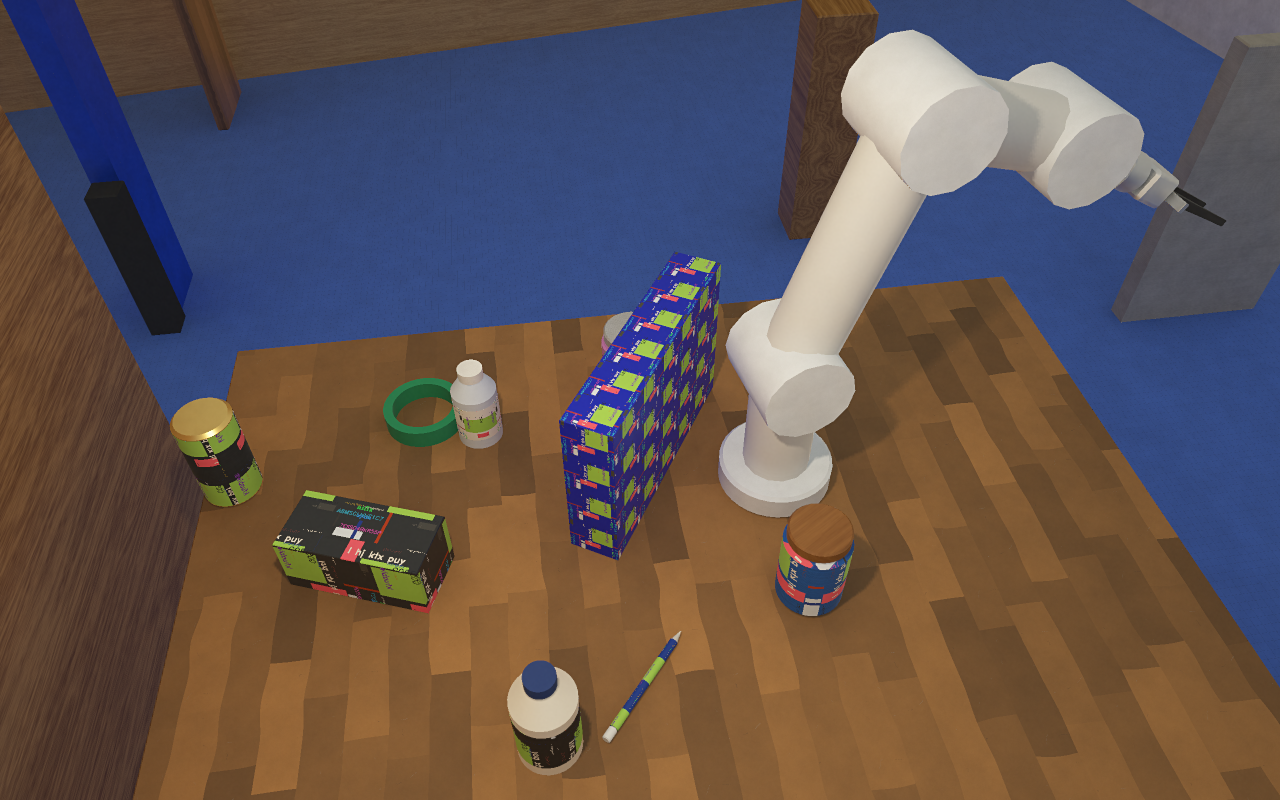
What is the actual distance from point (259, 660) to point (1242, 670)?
39.10 inches

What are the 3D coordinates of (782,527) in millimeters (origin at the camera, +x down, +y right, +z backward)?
(146, 163, -1072)

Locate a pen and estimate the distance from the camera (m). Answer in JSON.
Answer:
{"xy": [640, 689], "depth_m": 0.923}

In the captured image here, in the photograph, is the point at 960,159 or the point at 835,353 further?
the point at 835,353

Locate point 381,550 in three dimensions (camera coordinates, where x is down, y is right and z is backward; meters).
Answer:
(0.154, -0.265, -0.964)

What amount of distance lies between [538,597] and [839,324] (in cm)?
42.7

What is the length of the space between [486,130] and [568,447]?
9.410 ft

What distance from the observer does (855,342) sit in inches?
50.90

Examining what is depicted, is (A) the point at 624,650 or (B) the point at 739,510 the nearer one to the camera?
(A) the point at 624,650

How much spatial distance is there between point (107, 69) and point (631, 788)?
386.8 centimetres

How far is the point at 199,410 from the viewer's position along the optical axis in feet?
3.41

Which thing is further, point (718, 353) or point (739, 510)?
point (718, 353)

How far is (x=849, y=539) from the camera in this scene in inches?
36.40

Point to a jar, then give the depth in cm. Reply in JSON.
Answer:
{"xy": [814, 559], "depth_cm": 91.8}

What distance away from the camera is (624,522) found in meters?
1.02

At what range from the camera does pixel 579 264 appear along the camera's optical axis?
2961 mm

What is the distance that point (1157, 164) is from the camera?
3.218 feet

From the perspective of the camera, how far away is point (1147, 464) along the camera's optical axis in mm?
2362

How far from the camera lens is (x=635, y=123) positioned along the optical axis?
11.745 feet
